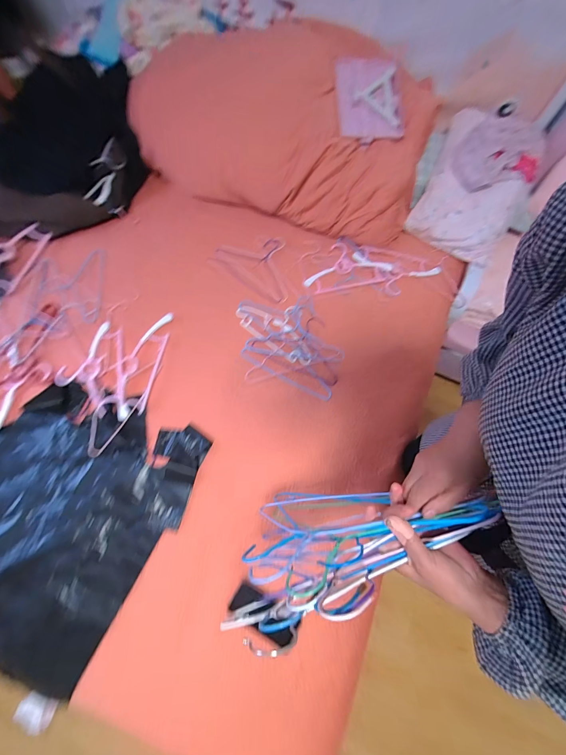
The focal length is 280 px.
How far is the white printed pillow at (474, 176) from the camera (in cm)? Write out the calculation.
Endpoints: (512, 113), (447, 252)
Real size: about 50.2 cm
Size in pixels = sqrt((512 - 447)^2 + (252 - 113)^2) = 153 px
Depth = focal length * real size / size in pixels = 280 * 50.2 / 153 = 91.9 cm
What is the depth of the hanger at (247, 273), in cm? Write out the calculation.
Endpoints: (216, 250), (282, 250)
Real size: about 22.2 cm
Size in pixels = 282 - 216 = 66 px
Depth = focal length * real size / size in pixels = 280 * 22.2 / 66 = 94.2 cm
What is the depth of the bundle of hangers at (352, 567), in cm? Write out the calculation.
Endpoints: (270, 656), (499, 503)
Real size: about 40.1 cm
Size in pixels = sqrt((499 - 270)^2 + (656 - 503)^2) = 275 px
Depth = focal length * real size / size in pixels = 280 * 40.1 / 275 = 40.8 cm
